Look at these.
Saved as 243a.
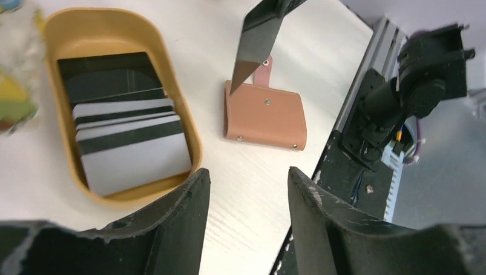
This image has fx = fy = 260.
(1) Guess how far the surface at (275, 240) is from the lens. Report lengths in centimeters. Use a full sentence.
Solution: From the lens, the surface at (275, 240) is about 27.5 centimetres away.
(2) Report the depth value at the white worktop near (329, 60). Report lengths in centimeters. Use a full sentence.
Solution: The white worktop near (329, 60) is at a depth of 43.5 centimetres.
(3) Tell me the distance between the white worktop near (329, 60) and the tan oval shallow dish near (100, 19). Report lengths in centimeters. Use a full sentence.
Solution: The direct distance between the white worktop near (329, 60) and the tan oval shallow dish near (100, 19) works out to 33.5 centimetres.
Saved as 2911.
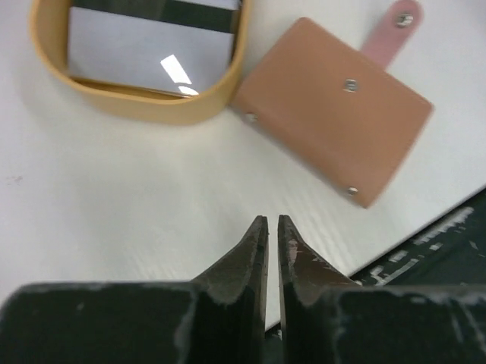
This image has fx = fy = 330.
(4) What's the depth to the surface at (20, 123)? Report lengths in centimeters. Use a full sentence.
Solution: Along the camera's viewing axis, the surface at (20, 123) is 19.9 centimetres out.
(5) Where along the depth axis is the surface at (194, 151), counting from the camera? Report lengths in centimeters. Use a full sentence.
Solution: The surface at (194, 151) sits 20.0 centimetres from the camera.
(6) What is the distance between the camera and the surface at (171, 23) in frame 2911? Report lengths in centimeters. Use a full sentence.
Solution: The surface at (171, 23) in frame 2911 appears at a camera distance of 18.1 centimetres.
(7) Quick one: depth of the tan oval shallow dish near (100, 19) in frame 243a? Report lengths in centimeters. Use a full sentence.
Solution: The camera sees the tan oval shallow dish near (100, 19) in frame 243a at a depth of 26.2 centimetres.
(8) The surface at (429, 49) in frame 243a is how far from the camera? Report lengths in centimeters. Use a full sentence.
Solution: From where the picture was taken, the surface at (429, 49) in frame 243a is about 29.7 centimetres away.
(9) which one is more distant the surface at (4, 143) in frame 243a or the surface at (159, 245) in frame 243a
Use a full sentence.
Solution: Comparing the surface at (4, 143) in frame 243a with the surface at (159, 245) in frame 243a, the object at greater depth is the surface at (4, 143) in frame 243a.
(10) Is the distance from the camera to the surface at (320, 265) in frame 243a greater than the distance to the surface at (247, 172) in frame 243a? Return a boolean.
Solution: false
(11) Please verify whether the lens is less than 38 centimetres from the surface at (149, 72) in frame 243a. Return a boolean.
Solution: true
